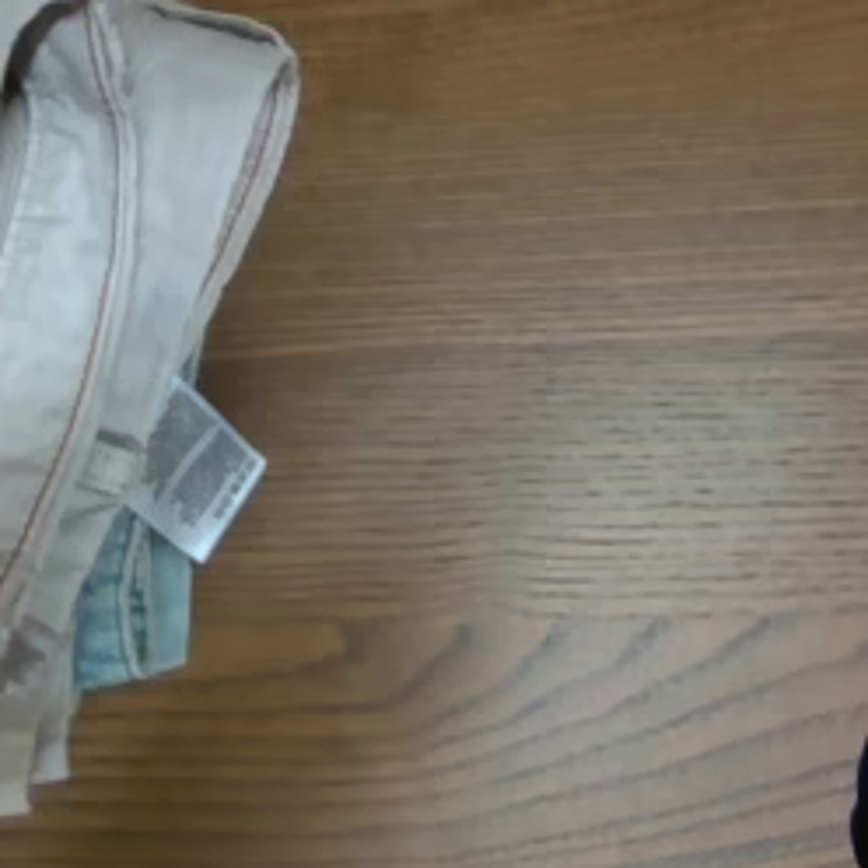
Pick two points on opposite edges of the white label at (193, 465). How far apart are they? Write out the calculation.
Actual size ≈ 3.6 cm
Opposite edges: (155, 525), (223, 419)
Size in the image = √((223 - 155)² + (525 - 419)²) = 126 px
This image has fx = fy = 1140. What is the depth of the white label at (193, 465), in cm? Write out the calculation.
Depth = focal length · actual size / size in the image = 1140 · 3.6 / 126 = 32.6 cm
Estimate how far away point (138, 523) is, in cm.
32.3
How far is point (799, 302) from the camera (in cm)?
37.6
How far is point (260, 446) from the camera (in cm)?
37.6
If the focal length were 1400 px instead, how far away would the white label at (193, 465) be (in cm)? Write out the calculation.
Depth = focal length · actual size / size in the image = 1400 · 3.6 / 126 = 40.0 cm
